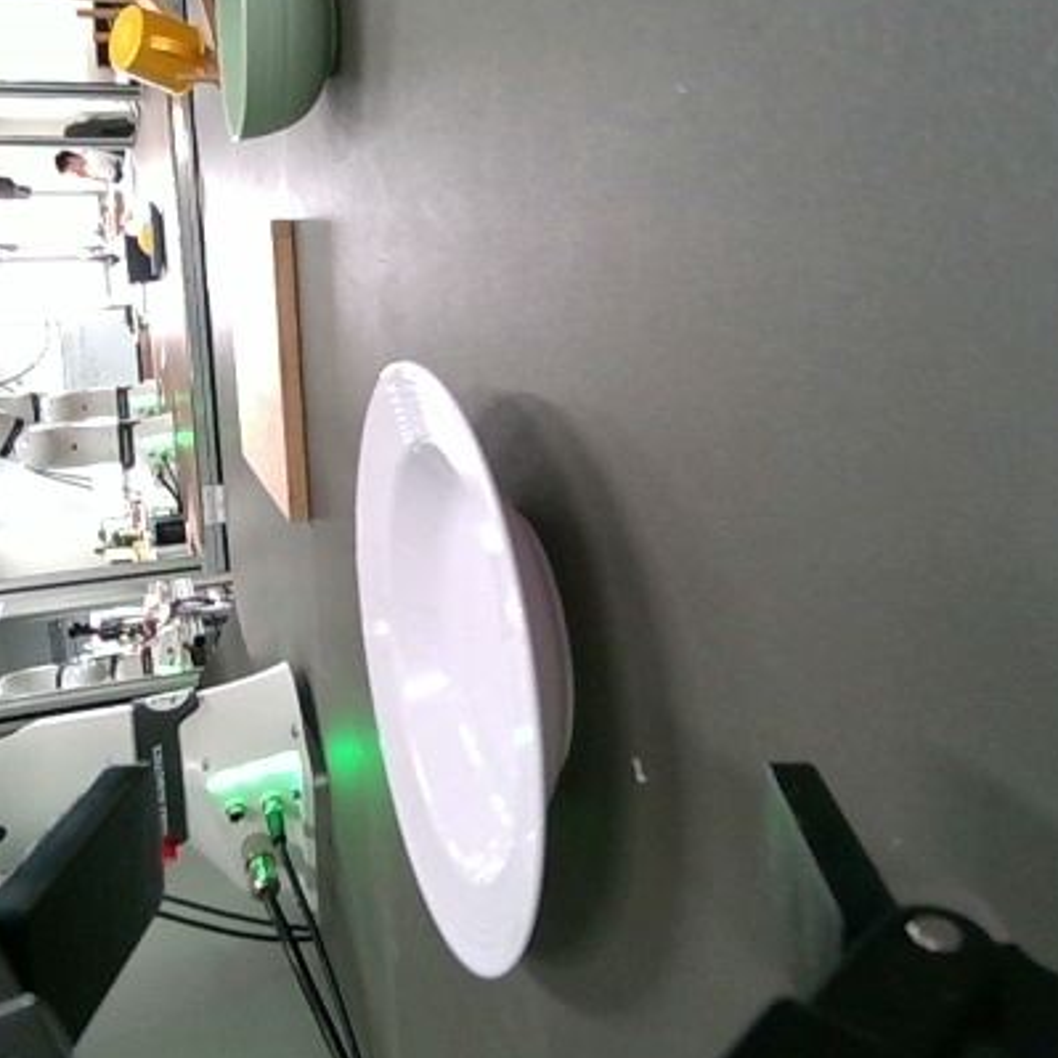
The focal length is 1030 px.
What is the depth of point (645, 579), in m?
0.284
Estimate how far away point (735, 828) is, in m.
0.251
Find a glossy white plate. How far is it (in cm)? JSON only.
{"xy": [462, 624], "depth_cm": 41.1}
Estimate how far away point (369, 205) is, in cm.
54.7
